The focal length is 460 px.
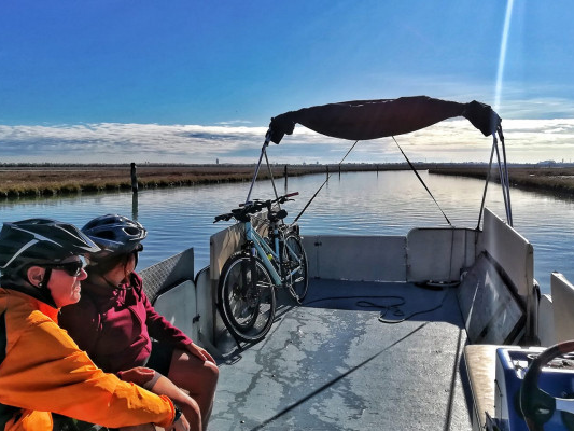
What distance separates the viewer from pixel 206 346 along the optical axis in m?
4.33

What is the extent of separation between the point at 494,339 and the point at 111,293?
11.3ft

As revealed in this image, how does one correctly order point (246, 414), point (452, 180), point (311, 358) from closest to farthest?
point (246, 414) < point (311, 358) < point (452, 180)

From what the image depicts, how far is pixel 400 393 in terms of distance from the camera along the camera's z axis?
3597 millimetres

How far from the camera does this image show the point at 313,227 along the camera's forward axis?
1906cm

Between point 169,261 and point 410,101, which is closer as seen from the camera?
point 169,261

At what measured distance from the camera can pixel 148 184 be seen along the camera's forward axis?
45760mm

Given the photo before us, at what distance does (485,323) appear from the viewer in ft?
15.2

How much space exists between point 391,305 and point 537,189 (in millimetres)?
49712

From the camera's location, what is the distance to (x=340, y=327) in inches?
204

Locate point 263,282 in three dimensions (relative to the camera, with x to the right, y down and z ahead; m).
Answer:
(-0.27, 0.75, 5.11)

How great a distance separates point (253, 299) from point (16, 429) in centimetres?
352

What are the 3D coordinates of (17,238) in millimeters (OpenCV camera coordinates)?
(-901, 78, 1521)

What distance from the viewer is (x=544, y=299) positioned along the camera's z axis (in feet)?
11.7

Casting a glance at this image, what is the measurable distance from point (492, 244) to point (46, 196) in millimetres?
33357

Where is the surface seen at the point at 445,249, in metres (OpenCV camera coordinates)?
(2.39, 0.51, 6.91)

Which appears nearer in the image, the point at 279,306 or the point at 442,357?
the point at 442,357

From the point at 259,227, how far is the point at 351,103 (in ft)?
7.05

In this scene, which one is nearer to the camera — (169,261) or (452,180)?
(169,261)

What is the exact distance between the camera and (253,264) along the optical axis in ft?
16.2

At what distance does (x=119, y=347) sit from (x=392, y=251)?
544cm

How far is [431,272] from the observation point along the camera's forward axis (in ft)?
22.9

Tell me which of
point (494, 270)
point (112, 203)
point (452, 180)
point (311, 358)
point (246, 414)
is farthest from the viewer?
point (452, 180)
